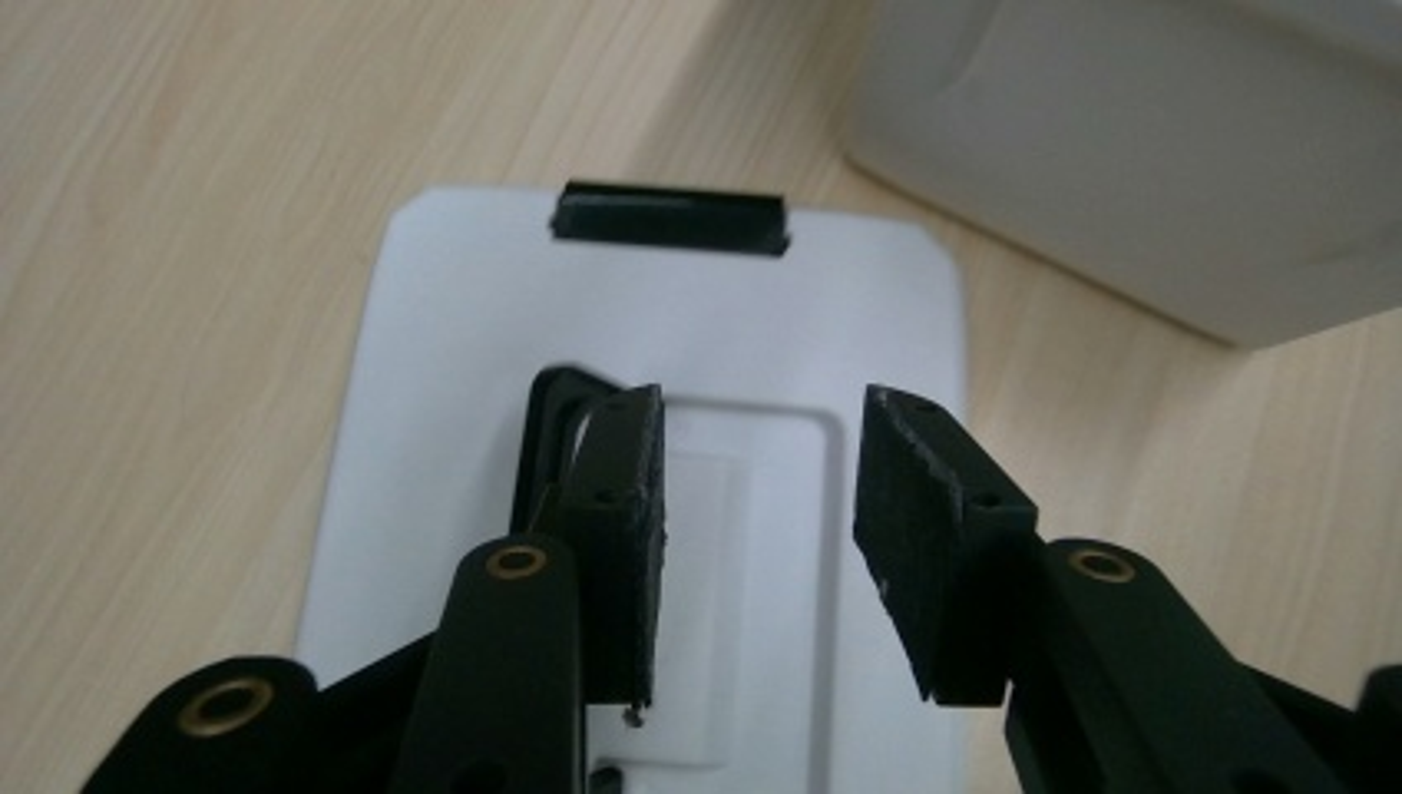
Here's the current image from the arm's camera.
What is the real-world size of the black latch at (672, 216) at its longest?
=> ~6.8 cm
What's the distance from my viewpoint to the black latch at (672, 216)?
=> ~21.2 cm
width of the black latch at (672, 216)?
=> ~1.7 cm
how far away is the black handle at (550, 435) from the camera in this shot
=> ~18.5 cm
